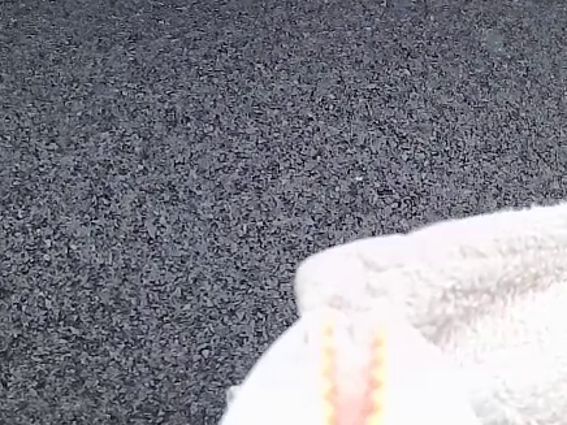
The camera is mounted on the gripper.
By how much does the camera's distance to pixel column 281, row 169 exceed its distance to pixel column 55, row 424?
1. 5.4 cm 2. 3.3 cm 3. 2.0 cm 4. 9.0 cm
1

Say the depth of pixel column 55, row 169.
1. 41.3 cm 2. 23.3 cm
2

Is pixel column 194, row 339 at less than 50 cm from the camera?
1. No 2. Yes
2

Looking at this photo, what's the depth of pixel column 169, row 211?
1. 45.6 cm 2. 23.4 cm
2

